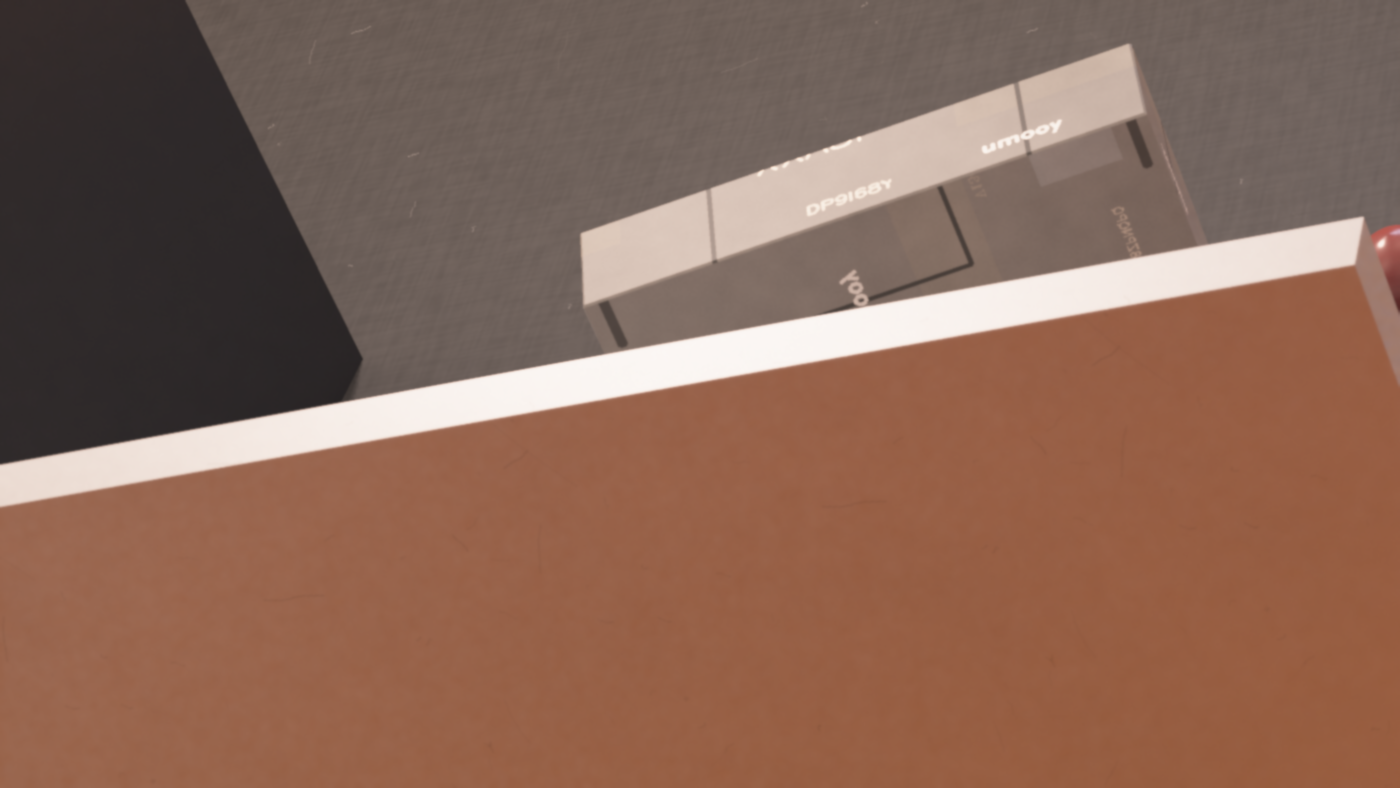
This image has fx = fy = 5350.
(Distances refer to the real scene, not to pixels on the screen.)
Going straight from point (437,604) to point (238,87) covers 1.35 m.
The camera is separated from point (437,604) by 1.45 m.
Of point (240,386) and point (238,87), the one sitting further away is point (238,87).
The scene depth at point (31,253) is 2.26 m.
